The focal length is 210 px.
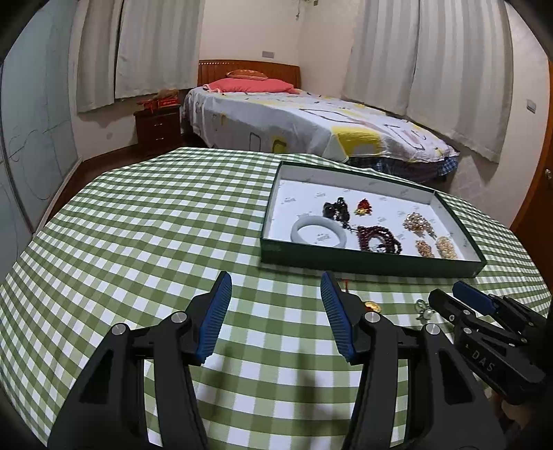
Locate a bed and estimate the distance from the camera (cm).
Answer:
[311, 120], 55.7 cm

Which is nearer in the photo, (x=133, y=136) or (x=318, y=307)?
(x=318, y=307)

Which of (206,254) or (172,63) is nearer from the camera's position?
(206,254)

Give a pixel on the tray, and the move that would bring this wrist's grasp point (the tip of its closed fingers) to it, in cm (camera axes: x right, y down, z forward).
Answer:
(363, 264), offset (9.0, 0.8, 7.4)

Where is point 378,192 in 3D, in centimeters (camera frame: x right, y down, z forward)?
(19.1, -5.7, 36.6)

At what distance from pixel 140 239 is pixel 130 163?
188.6 cm

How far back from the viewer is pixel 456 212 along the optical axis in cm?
35.6

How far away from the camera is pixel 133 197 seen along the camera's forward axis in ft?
0.984

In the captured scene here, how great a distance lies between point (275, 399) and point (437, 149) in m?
1.430

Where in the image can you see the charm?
(372,306)

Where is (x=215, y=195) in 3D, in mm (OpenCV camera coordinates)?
(-95, -44, 320)

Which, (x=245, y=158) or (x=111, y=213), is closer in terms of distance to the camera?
(x=111, y=213)

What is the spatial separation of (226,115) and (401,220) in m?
1.026

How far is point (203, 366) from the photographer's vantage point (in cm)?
12.8

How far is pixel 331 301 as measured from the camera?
98mm

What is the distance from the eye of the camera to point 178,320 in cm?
7.2

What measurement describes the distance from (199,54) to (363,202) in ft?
7.970

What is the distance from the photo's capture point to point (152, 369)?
11.5 cm

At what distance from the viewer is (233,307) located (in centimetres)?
17.5

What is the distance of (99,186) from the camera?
0.320m

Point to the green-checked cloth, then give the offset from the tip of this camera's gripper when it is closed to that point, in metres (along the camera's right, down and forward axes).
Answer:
(155, 224), offset (-0.160, -0.033, 0.119)
